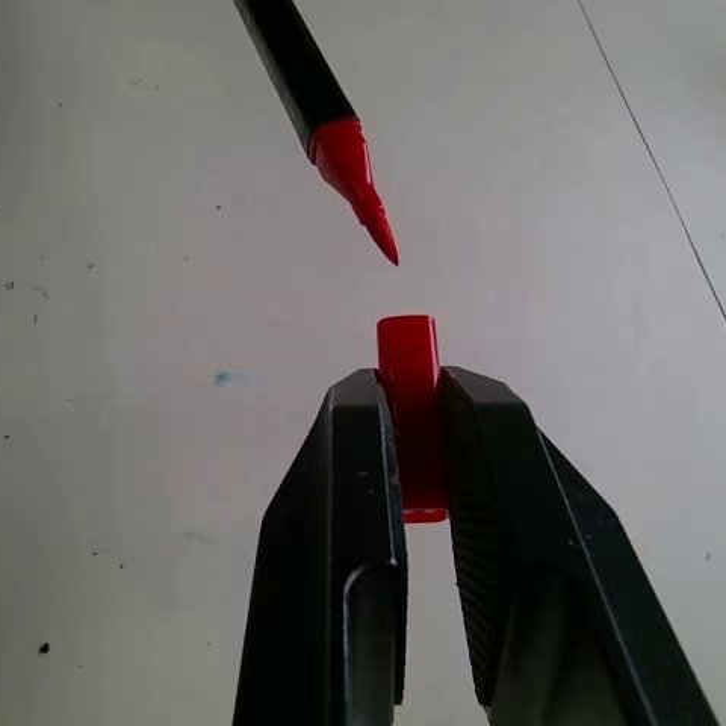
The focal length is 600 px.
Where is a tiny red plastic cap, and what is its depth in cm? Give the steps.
Location: (410, 369)
Opposite edges: (405, 316), (420, 521)
Size in pixels = √((420 − 405)² + (521 − 316)²) = 206 px
Physical size ≈ 3.3 cm
Distance from the camera = focal length × physical size / size in pixels = 600 × 3.3 / 206 = 9.6 cm
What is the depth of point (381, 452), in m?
0.069
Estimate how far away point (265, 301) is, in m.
0.183
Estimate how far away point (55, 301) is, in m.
0.171
